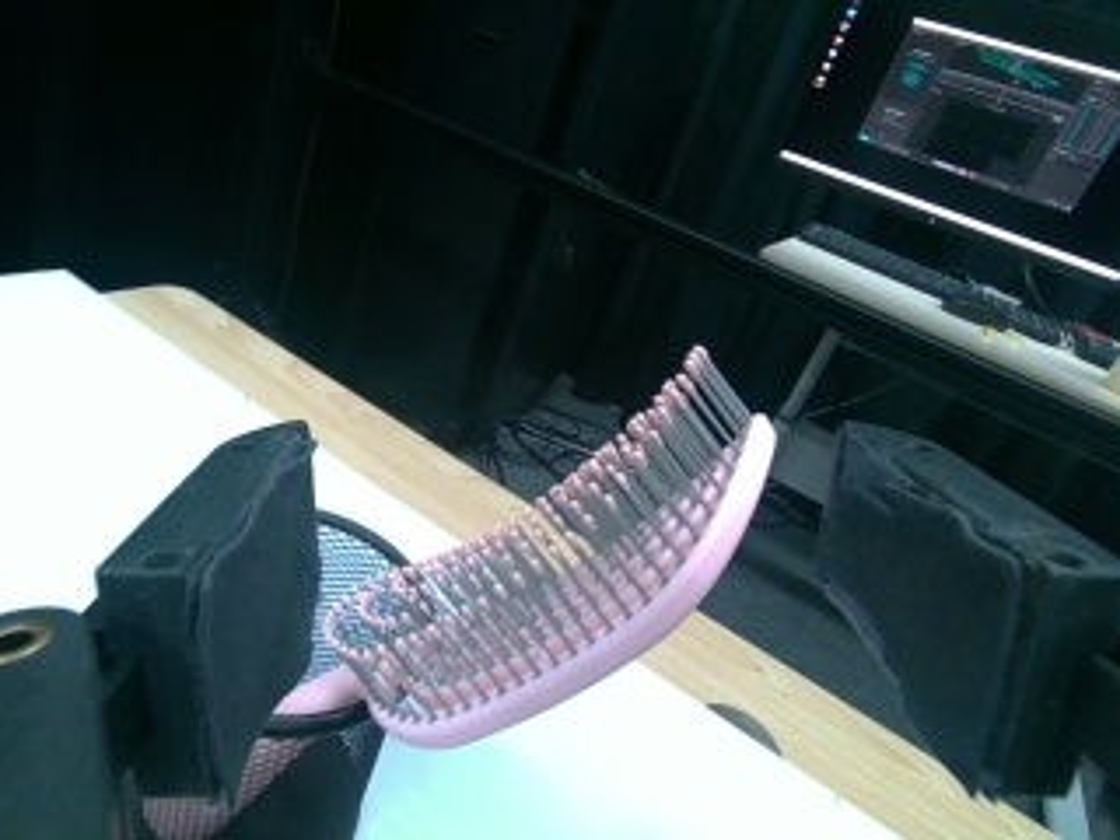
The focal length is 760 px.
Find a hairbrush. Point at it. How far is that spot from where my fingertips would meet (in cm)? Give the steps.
Where the fingertips would meet: pixel (566, 464), depth ~ 11.2 cm
Hairbrush: pixel (589, 561), depth ~ 15.9 cm
Ahead = object depth - fingertip depth = 15.9 - 11.2 = 4.7 cm
Right of the fingertips ~ 0.9 cm
Down from the fingertips ~ 2.3 cm
Total distance = sqrt(ahead**2 + right**2 + down**2) = sqrt(4.7**2 + 0.9**2 + 2.3**2) = 5.3 cm
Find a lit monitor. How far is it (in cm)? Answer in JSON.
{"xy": [1016, 96], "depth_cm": 121.5}
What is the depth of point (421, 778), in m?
0.295
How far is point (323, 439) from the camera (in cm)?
50.7
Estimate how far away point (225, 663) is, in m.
0.070
